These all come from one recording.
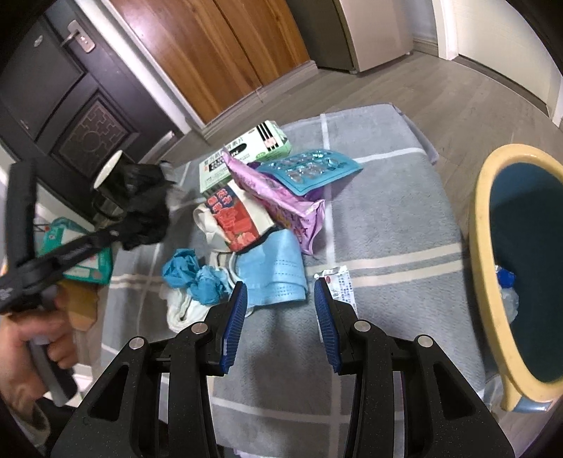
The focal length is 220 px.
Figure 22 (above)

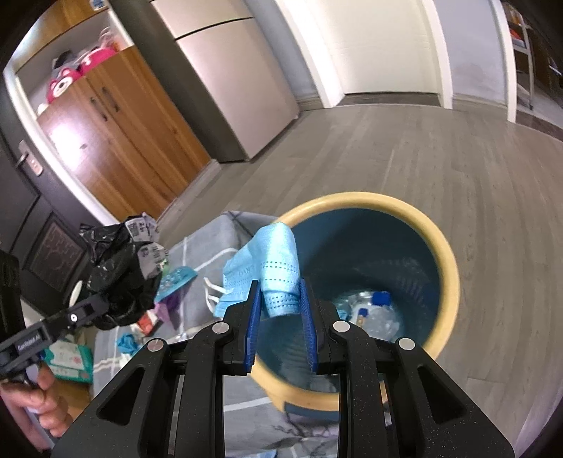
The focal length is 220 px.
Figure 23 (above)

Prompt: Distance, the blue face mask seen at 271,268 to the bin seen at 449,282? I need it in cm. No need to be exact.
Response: ~17cm

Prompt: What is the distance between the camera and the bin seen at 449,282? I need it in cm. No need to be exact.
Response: ~15cm

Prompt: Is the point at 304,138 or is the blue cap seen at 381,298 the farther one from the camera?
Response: the point at 304,138

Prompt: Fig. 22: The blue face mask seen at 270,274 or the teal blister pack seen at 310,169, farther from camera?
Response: the teal blister pack

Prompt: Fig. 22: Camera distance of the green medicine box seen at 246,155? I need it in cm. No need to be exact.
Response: ~27cm

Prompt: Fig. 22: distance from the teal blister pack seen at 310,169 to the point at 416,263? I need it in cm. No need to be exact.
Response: ~12cm

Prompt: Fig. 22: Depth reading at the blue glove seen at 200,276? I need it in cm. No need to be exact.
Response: ~18cm

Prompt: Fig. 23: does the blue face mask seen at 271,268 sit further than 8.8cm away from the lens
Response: yes

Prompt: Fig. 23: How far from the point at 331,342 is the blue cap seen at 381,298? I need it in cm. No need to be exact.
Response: ~37cm

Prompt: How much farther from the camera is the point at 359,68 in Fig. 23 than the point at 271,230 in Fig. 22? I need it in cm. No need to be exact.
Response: 85cm

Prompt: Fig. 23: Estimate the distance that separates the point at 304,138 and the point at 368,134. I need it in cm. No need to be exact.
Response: ~34cm

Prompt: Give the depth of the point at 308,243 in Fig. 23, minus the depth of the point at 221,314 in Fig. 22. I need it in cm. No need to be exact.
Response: 24cm

